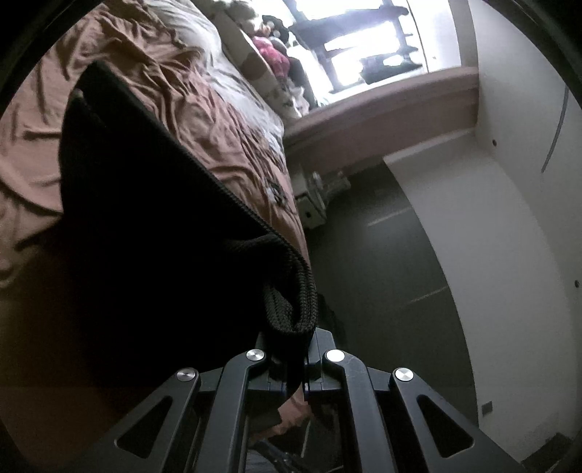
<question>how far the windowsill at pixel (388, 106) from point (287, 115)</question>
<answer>My estimate is 0.77 m.</answer>
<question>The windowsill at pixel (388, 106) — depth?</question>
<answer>It's 1.29 m away.</answer>
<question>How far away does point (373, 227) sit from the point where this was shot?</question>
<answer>I'd say 1.72 m.</answer>
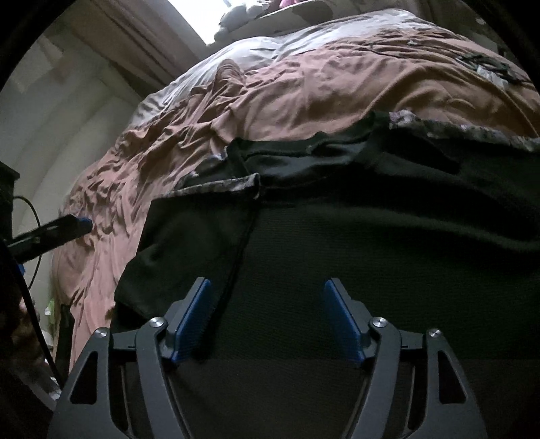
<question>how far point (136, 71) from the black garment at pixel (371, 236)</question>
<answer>My estimate is 1.58 m.</answer>
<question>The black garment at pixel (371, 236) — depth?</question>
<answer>It's 0.15 m away.</answer>
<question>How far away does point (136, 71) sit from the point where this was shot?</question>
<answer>I'd say 0.91 m.</answer>
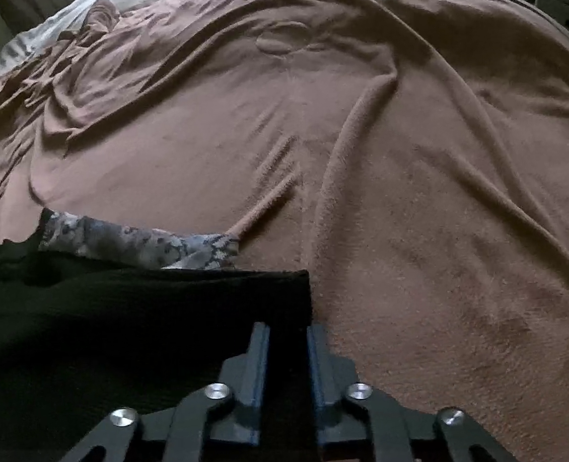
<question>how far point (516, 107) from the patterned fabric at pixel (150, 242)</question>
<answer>My estimate is 0.29 m.</answer>
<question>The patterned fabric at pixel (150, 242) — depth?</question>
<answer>It's 0.18 m away.</answer>
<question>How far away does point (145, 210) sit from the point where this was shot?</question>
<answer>I'd say 0.21 m.</answer>
